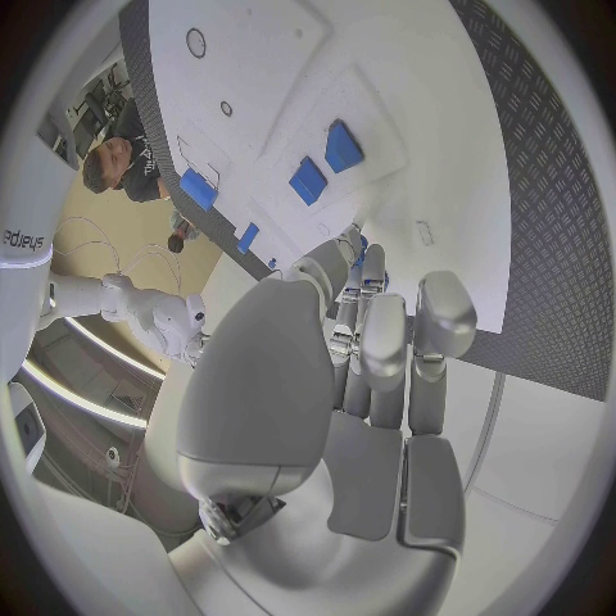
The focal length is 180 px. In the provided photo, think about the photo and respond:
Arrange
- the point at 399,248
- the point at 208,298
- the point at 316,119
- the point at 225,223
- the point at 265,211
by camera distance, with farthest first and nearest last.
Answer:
1. the point at 208,298
2. the point at 225,223
3. the point at 265,211
4. the point at 399,248
5. the point at 316,119

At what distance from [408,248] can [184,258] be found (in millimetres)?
2802

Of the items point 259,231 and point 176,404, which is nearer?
point 259,231

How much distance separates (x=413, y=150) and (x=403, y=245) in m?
0.071

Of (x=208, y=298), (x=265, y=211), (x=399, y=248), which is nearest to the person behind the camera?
(x=399, y=248)

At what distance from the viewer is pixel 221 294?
5.268 feet

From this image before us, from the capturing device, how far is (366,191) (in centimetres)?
11.0

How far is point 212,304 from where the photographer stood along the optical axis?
1.556 meters

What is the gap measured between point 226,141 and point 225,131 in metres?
0.012

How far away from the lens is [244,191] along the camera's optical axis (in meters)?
0.194

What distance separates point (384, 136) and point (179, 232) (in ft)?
8.093

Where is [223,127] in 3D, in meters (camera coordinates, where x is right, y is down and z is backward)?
(-0.077, -0.129, -0.110)

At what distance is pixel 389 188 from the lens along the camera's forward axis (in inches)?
3.80

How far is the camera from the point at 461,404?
558mm

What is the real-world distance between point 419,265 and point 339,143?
107 millimetres

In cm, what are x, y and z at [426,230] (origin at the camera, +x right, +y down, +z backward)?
(8.2, -4.5, -10.3)

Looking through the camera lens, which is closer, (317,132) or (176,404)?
(317,132)

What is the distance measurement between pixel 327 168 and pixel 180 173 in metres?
0.325

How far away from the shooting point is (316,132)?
8.6 centimetres

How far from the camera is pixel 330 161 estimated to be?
0.081m

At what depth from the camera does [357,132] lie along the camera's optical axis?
0.075 metres

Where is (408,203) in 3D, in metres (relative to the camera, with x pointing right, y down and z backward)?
(0.064, -0.056, -0.096)

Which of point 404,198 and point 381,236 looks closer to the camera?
point 404,198
